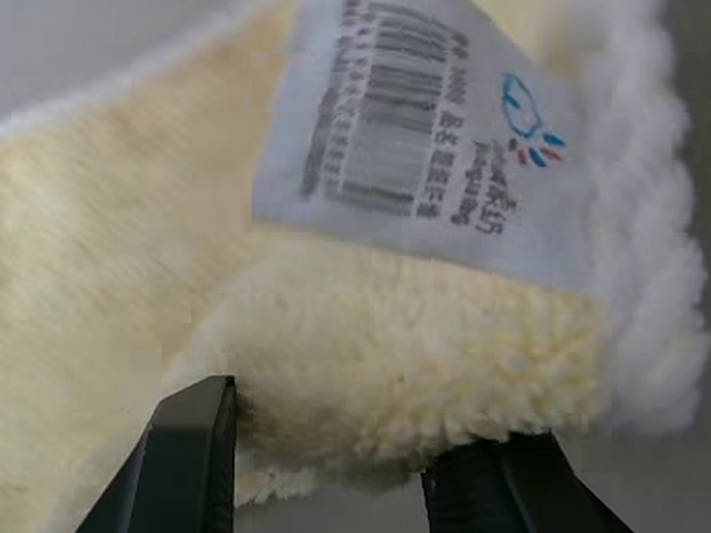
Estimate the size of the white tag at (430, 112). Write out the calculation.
Physical span ≈ 3.9 cm
Edge pixels: (282, 79), (586, 148)
Span in the image = √((586 − 282)² + (148 − 79)²) = 312 px
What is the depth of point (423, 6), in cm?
9.2
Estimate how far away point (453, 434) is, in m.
0.07
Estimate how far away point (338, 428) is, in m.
0.08
